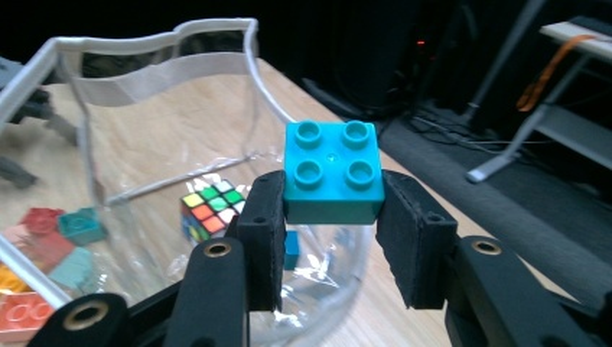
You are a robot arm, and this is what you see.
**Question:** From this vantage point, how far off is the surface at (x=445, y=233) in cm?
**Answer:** 6.6 cm.

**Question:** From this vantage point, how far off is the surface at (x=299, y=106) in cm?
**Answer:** 60.8 cm.

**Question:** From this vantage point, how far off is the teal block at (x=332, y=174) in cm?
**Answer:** 8.9 cm.

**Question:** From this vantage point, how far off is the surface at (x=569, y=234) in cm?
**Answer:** 145.9 cm.

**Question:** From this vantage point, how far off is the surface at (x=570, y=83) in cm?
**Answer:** 148.9 cm.

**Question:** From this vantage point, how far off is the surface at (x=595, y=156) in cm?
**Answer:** 150.4 cm.

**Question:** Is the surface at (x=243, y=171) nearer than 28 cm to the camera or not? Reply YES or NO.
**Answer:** NO.

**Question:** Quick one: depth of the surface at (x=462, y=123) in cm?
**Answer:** 205.6 cm.

